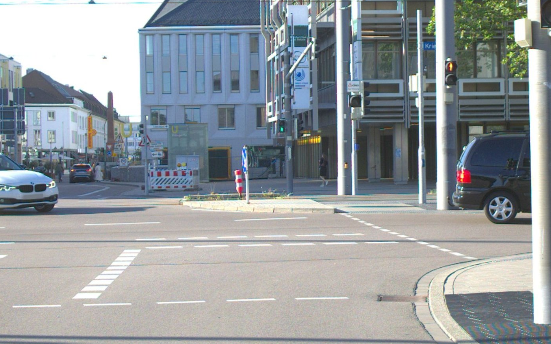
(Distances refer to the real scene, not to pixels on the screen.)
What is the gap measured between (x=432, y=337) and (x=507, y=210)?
48.8 ft

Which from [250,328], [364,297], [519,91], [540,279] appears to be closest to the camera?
[250,328]

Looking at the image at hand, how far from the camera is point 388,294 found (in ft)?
46.1

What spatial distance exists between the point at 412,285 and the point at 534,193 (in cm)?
1106

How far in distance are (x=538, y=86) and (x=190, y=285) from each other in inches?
2148

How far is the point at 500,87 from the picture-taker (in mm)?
67227

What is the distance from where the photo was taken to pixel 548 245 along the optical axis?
2095cm

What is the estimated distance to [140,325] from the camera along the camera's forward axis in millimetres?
11579

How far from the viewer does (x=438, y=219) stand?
26555mm

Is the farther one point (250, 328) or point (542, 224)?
point (542, 224)

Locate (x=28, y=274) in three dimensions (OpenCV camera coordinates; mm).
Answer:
(-2999, 1244, 16394)

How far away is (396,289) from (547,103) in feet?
179

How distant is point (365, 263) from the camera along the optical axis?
17917mm

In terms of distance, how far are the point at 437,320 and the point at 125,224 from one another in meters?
14.7

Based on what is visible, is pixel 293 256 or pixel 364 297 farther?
pixel 293 256

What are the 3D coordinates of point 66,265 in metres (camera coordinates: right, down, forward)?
(-2.76, 1.23, 17.84)

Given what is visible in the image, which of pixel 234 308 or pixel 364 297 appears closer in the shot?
pixel 234 308

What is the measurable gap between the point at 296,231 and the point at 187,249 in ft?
13.2

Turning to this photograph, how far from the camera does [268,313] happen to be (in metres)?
12.4

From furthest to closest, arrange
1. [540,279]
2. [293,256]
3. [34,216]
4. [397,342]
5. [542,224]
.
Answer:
[34,216], [542,224], [293,256], [540,279], [397,342]

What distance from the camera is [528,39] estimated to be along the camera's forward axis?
67.5 m

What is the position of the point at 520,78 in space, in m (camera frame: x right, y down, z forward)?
(12.00, -4.58, 66.20)

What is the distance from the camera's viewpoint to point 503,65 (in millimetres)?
67540
